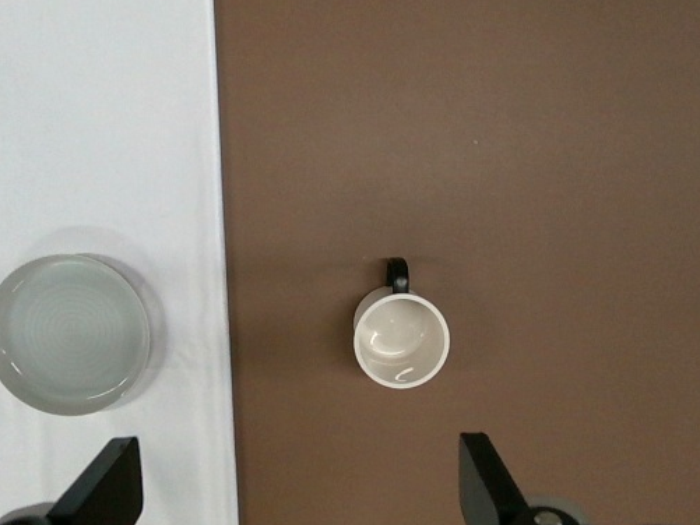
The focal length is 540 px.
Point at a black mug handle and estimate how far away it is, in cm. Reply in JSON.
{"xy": [396, 274], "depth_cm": 57.9}
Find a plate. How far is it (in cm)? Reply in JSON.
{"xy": [67, 326], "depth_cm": 61.2}
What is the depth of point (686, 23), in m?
0.590
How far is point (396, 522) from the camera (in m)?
0.642
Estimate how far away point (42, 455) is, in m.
0.632
